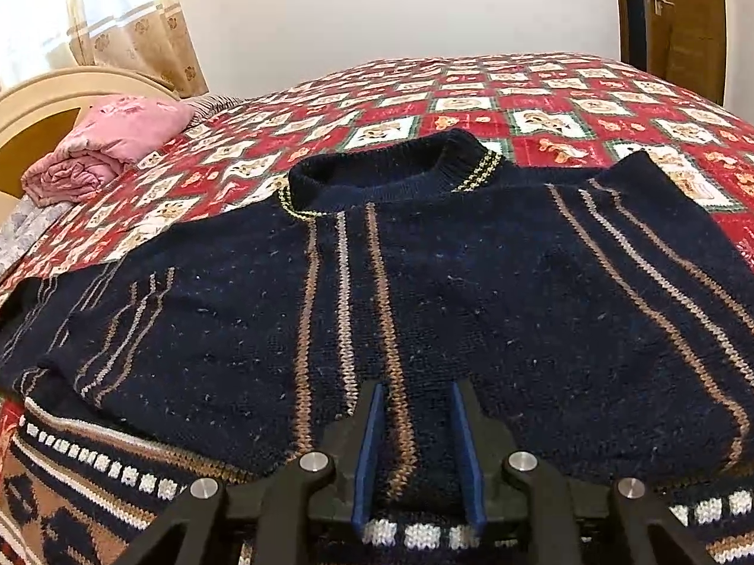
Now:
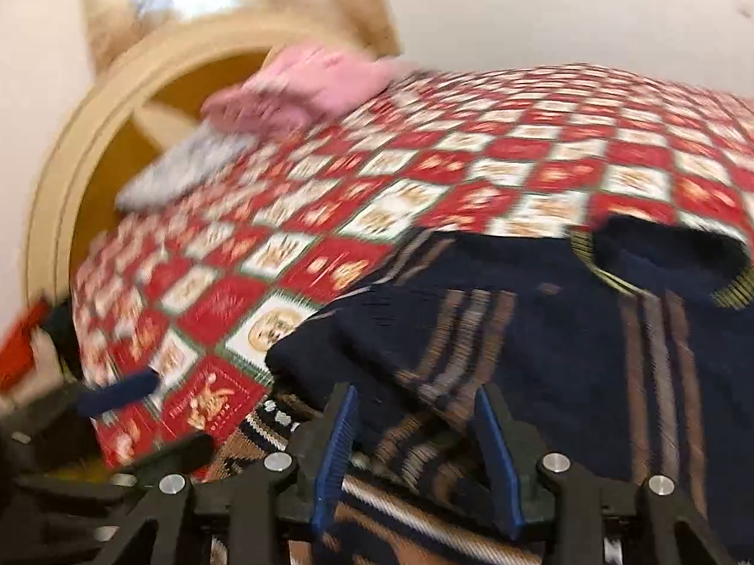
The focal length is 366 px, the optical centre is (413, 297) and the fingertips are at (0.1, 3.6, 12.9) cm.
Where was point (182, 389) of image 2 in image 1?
out of view
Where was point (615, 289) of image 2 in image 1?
[305, 223]
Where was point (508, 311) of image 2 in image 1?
[170, 285]
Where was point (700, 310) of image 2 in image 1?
[407, 209]
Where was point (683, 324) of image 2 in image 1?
[375, 228]
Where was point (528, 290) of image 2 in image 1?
[206, 257]
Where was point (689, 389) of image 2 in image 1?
[380, 293]
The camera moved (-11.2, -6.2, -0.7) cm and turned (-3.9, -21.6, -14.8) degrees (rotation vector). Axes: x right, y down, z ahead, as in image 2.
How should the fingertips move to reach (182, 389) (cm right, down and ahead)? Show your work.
In image 1: out of view, so can't triangulate
Estimated depth ≈ 27.5 cm
Right of the camera ≈ -20.8 cm
Down from the camera ≈ 8.3 cm
Offset = (right, down, depth) − fingertips = (-20.8, 8.3, 27.5) − (0.1, 3.6, 12.9) = (-20.9, 4.7, 14.6) cm
Between the fingers? no
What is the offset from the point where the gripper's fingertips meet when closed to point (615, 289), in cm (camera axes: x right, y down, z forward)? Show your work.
In image 1: (305, 223)
Lens distortion: too large to triangulate
Estimated depth ≈ 23.5 cm
Right of the camera ≈ 14.6 cm
Down from the camera ≈ -0.6 cm
Offset = (right, down, depth) − fingertips = (14.6, -0.6, 23.5) − (0.1, 3.6, 12.9) = (14.5, -4.2, 10.6) cm
Between the fingers? no
